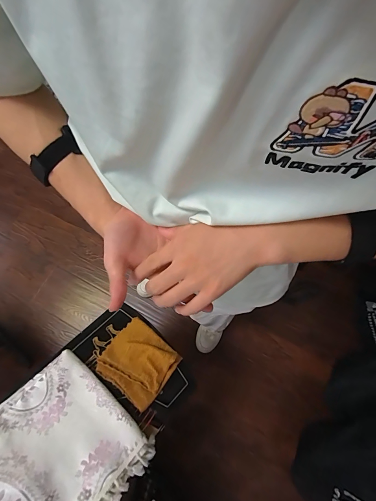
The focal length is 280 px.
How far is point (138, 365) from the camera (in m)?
0.62
